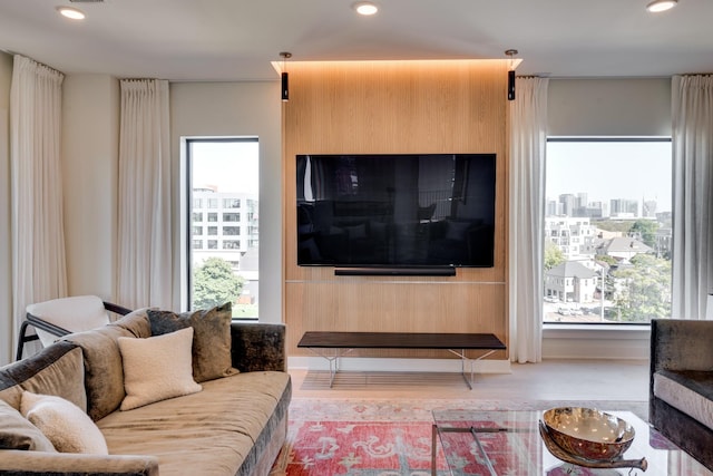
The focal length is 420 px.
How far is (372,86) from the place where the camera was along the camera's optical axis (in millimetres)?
3801

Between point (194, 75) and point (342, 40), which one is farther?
point (194, 75)

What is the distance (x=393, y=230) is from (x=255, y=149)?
167 cm

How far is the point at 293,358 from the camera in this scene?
3.93m

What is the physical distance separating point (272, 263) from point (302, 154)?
1.08 meters

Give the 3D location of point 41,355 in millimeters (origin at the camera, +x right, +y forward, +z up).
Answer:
(-1342, 1780, -499)

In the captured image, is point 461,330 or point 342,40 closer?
point 342,40

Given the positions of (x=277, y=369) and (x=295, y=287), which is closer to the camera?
(x=277, y=369)

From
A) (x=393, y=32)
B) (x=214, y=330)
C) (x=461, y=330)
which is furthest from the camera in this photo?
(x=461, y=330)

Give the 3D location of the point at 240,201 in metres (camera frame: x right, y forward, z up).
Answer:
(-1.19, 4.28, 0.38)

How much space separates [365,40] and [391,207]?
1375 millimetres

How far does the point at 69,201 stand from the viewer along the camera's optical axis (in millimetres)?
3918

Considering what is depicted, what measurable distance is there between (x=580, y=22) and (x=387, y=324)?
9.15 ft

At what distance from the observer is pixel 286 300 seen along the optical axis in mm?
3920

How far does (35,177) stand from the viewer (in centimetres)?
356

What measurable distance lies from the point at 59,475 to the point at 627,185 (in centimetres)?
491

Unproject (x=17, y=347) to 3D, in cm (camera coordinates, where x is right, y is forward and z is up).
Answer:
(-277, 341, -89)

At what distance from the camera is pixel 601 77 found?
4.04 m

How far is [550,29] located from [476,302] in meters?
2.26

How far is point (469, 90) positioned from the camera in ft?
12.3

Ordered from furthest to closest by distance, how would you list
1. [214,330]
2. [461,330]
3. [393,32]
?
1. [461,330]
2. [393,32]
3. [214,330]

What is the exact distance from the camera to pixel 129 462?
3.90 ft

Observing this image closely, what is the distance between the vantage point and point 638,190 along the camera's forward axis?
4262 millimetres
